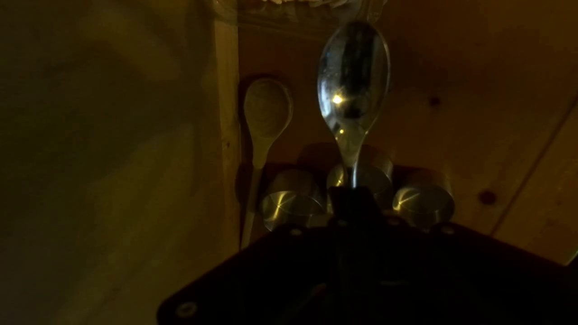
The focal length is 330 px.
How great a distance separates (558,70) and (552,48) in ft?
0.065

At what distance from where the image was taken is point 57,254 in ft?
0.685

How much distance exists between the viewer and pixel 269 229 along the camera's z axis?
40.8cm

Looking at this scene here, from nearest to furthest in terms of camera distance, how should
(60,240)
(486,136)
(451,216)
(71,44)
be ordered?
(71,44) < (60,240) < (486,136) < (451,216)

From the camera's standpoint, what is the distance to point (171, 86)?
10.32 inches

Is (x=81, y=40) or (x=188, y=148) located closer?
(x=81, y=40)

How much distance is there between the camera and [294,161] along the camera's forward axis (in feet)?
1.307

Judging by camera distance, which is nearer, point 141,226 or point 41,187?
point 41,187

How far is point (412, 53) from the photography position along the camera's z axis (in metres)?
0.291

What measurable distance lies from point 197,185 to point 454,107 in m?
0.262

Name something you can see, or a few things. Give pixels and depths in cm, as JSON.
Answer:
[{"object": "wooden spoon", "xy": [268, 108], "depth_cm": 35.7}]

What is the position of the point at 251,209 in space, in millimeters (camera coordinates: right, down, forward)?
(-55, 63, 461)

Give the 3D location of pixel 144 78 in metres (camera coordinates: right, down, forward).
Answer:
(-0.103, -0.060, 0.233)

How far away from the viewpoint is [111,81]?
0.682 feet

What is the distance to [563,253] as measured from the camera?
348 mm

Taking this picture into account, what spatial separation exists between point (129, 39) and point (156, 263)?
0.686ft

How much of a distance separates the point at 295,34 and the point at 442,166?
0.199 meters

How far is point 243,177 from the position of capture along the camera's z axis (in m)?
0.436
